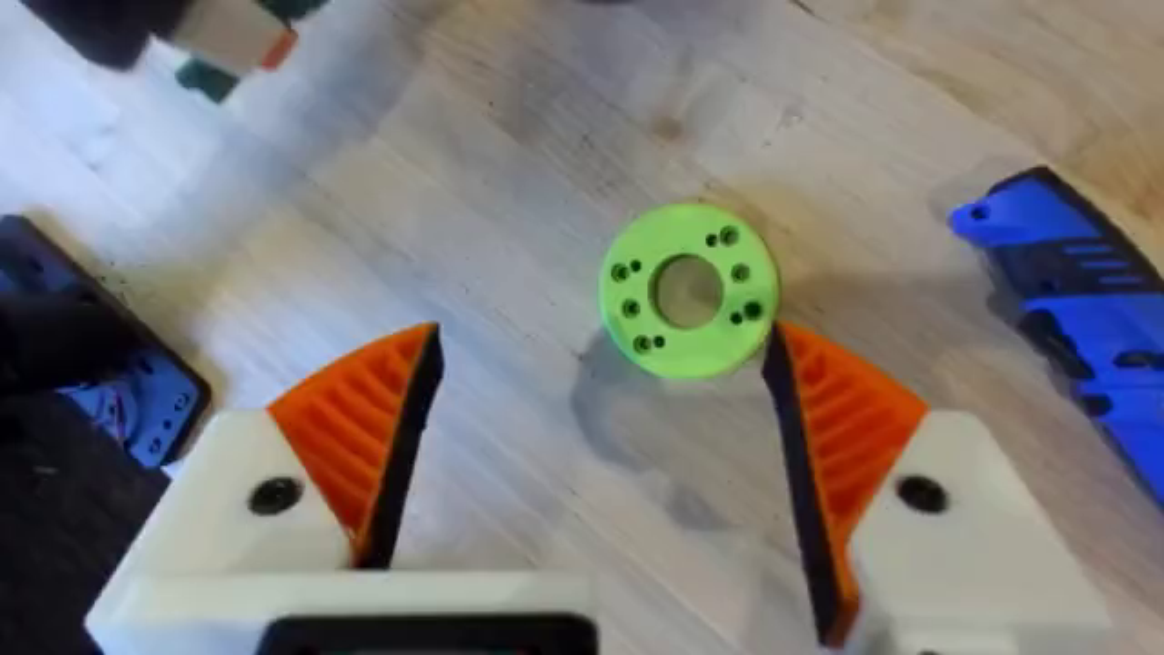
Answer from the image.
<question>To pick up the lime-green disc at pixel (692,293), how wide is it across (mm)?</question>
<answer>About 87 millimetres.</answer>
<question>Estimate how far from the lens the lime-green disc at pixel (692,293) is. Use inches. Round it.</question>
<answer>Estimated at 14 inches.</answer>
